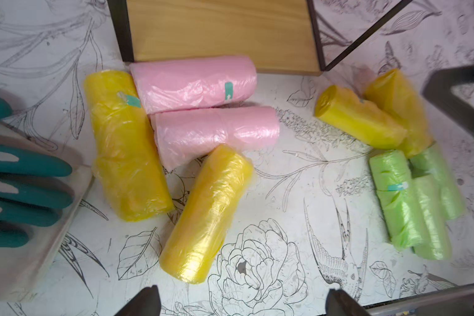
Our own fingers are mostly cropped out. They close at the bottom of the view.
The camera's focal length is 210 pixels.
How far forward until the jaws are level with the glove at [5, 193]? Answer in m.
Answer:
0.088 m
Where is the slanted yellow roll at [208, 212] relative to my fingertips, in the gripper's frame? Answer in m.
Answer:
0.038 m left, then 0.035 m down, then 0.117 m forward
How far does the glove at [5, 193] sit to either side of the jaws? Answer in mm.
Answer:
199 mm left
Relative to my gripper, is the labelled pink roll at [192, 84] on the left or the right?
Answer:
Left
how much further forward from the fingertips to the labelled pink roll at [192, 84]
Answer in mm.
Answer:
188 mm
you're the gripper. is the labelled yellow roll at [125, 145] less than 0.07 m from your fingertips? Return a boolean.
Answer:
False
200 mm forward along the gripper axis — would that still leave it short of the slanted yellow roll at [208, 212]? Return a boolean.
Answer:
False
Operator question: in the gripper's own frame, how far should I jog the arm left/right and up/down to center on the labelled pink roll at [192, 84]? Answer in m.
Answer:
0.058 m left, then 0.075 m up
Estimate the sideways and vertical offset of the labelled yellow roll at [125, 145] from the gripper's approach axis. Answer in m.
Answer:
0.112 m left, then 0.029 m up
